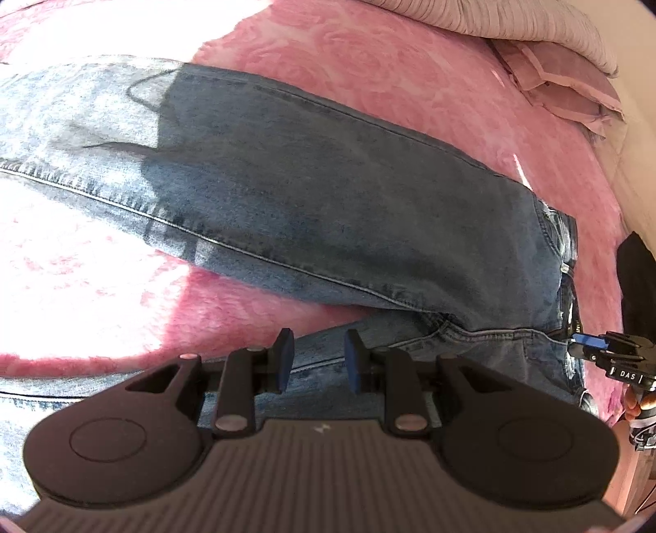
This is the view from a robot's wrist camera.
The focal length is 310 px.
The pink fleece cover at <369, 69> is more remote from the camera than the spot at <178, 376> by 26.7 centimetres.
Of the spot at <550, 98> and the spot at <405, 136>, the more distant from the viewpoint is the spot at <550, 98>.
A string stretched from the spot at <227, 294> to the pink fleece cover at <369, 69> would measure 33.4 centimetres.
